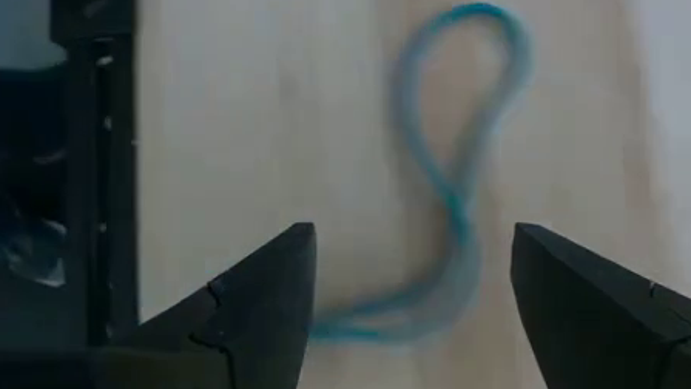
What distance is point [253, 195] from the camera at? 13.8 centimetres
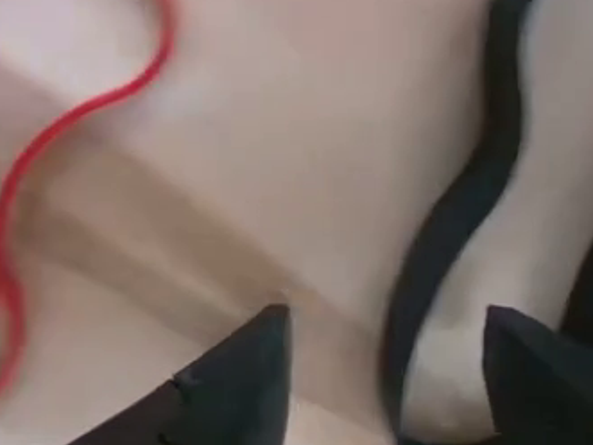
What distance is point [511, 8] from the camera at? 9.3 centimetres
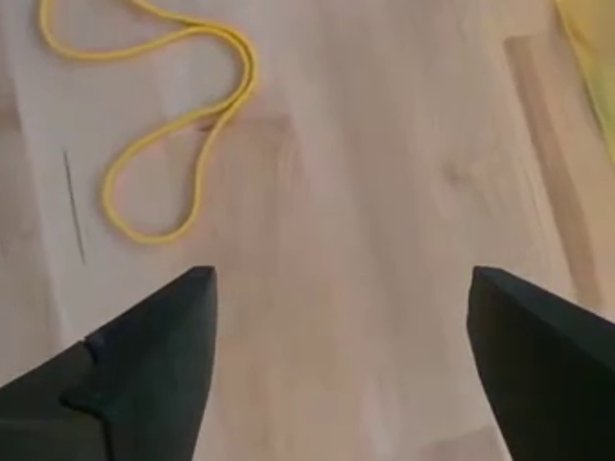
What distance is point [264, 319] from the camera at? 20.0 centimetres
